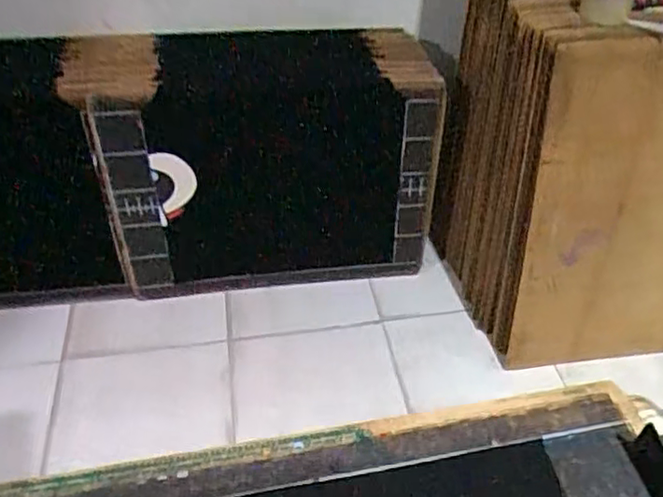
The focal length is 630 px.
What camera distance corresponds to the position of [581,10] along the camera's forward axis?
1.268 metres

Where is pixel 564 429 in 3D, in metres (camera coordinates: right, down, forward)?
(0.220, 0.170, 0.585)

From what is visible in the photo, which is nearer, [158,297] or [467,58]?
[467,58]

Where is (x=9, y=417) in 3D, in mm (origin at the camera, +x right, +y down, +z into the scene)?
(-752, 395, 1518)

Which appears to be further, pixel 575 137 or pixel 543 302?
pixel 543 302

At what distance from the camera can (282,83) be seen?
60.36 inches

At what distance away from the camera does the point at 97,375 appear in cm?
158.6

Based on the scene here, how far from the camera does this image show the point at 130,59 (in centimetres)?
141.6

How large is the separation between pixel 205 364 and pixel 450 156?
0.844 m

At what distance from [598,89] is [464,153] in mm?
434

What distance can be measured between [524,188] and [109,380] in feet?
3.668

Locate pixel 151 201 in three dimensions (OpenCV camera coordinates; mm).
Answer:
(-440, -117, 1570)

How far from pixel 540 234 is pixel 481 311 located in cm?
38.8

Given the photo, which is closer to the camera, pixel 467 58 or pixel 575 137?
pixel 575 137

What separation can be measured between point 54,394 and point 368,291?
832 millimetres

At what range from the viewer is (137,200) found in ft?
5.157

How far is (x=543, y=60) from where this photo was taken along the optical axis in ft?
3.986

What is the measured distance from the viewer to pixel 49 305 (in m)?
1.688

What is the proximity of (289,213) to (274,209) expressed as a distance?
0.043m

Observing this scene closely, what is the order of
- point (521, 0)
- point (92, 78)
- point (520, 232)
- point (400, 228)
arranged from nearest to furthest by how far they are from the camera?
point (521, 0) → point (92, 78) → point (520, 232) → point (400, 228)

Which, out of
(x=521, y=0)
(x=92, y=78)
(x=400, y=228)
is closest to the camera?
(x=521, y=0)

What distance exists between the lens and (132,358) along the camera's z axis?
5.262 feet

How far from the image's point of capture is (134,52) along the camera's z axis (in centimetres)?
142.3
